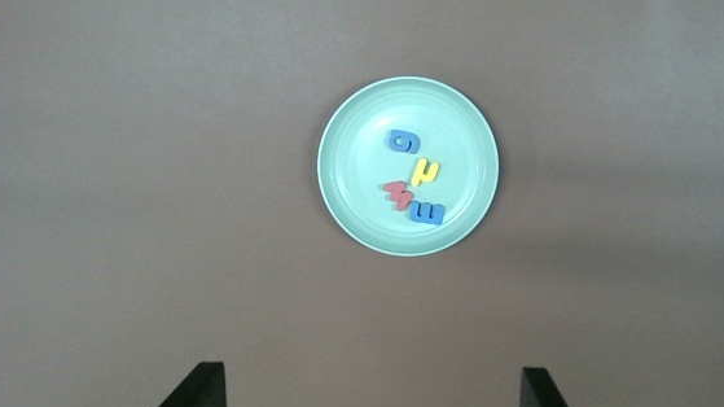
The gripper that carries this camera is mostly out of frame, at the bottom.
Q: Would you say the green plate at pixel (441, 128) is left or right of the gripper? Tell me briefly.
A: It's right for the green plate.
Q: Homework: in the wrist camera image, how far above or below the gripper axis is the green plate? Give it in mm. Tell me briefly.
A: Around 109 mm up, I think.
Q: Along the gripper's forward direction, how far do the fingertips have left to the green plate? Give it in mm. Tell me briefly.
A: 412 mm.
